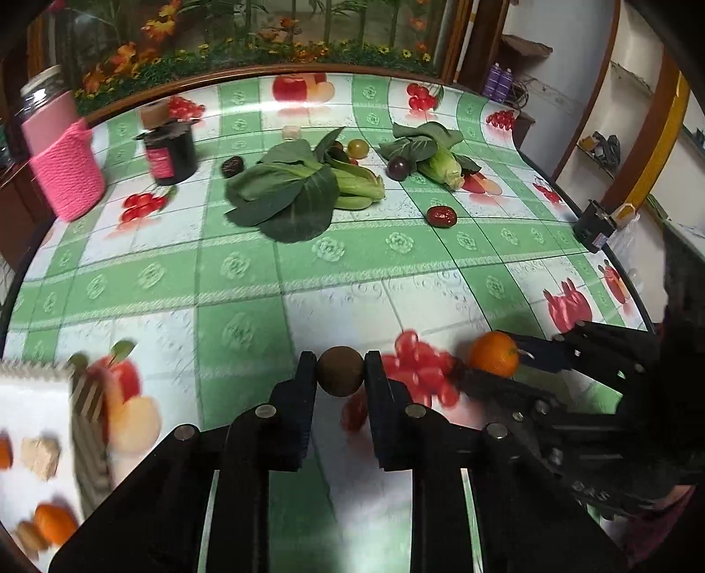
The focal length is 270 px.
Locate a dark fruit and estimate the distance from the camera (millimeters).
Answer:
(232, 166), 236 millimeters

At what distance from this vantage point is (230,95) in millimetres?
289

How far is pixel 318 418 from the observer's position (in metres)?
0.13

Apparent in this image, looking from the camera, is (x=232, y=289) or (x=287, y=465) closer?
(x=287, y=465)

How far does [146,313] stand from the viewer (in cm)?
14.9

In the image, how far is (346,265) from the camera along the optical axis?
191 mm

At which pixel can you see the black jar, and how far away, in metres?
(170, 152), 0.204 metres

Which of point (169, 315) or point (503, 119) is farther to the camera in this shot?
point (503, 119)

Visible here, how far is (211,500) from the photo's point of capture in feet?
0.28

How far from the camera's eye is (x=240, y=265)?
181 mm

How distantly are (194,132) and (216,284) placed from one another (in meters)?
0.28

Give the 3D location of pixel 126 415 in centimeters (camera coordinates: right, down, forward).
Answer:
(-12.5, 7.5, 11.0)

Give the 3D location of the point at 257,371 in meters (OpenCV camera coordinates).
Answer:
(-0.045, 0.046, 0.141)

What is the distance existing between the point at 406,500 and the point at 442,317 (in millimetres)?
119

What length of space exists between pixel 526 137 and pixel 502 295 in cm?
165.0

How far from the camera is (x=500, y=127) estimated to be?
1.312ft

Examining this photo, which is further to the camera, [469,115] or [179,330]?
[469,115]

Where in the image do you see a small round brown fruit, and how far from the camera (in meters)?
(340, 371), 0.108 meters

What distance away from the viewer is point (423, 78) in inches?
35.95

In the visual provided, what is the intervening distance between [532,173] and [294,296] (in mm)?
499
